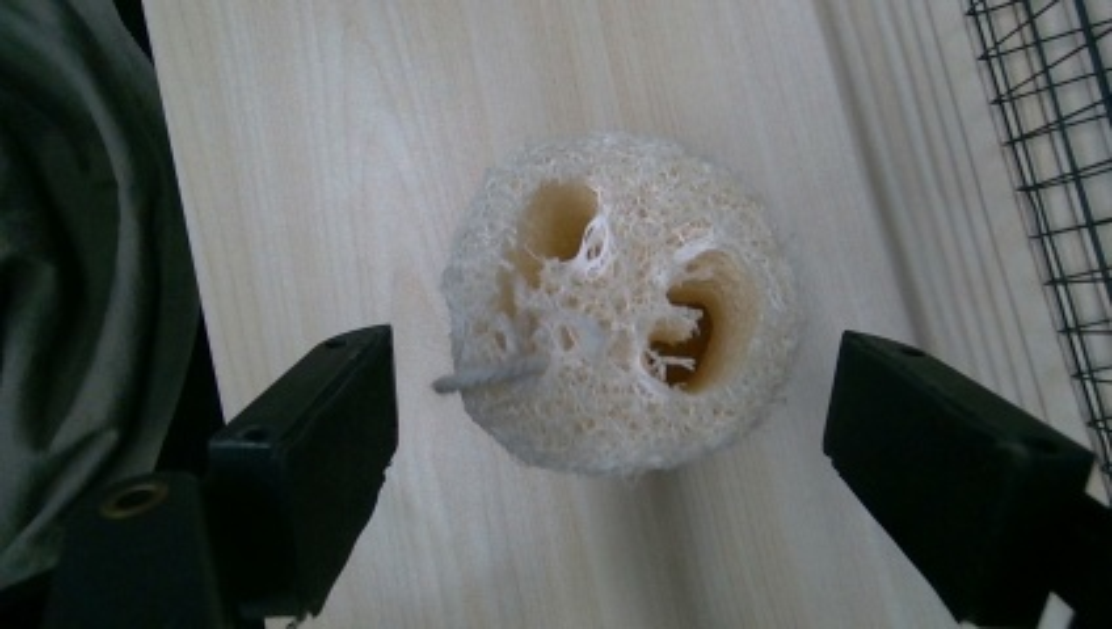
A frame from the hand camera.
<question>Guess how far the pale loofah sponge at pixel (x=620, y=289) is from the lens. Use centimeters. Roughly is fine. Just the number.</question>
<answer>9</answer>
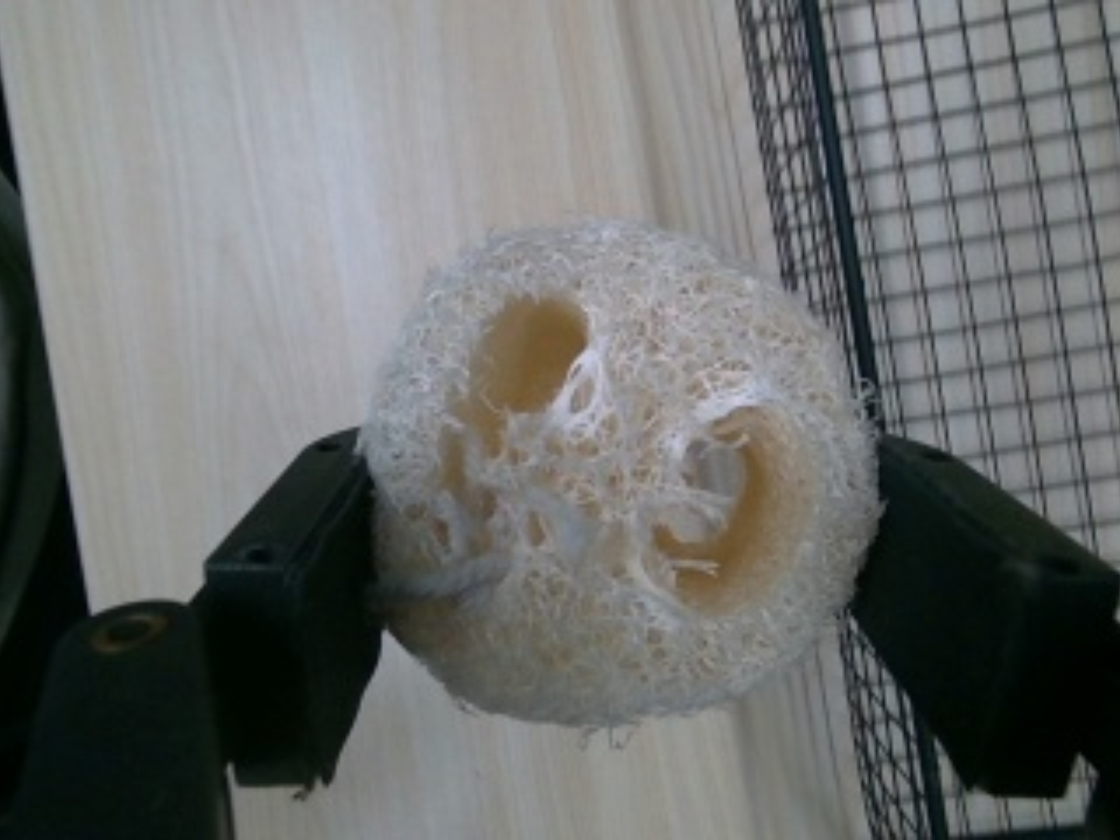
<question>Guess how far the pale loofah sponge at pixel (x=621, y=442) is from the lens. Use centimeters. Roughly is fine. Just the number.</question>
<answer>7</answer>
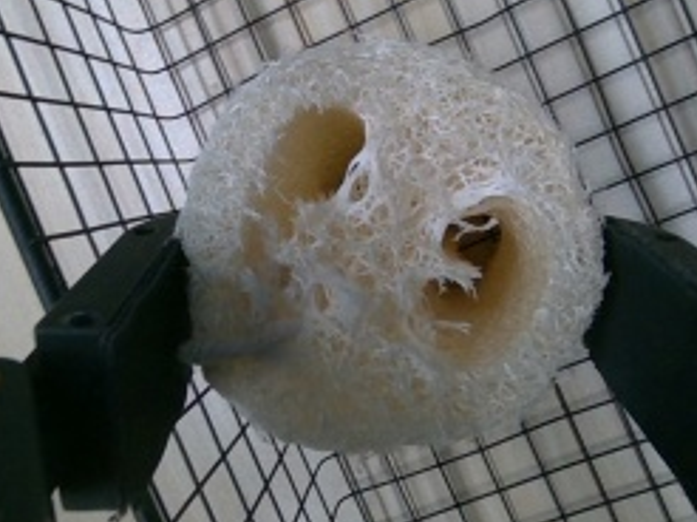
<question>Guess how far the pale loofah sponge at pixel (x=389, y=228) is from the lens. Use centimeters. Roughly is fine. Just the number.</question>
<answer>7</answer>
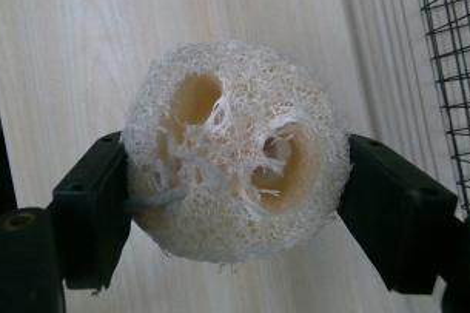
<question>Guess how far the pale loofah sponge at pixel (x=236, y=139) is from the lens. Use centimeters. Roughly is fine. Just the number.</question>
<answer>7</answer>
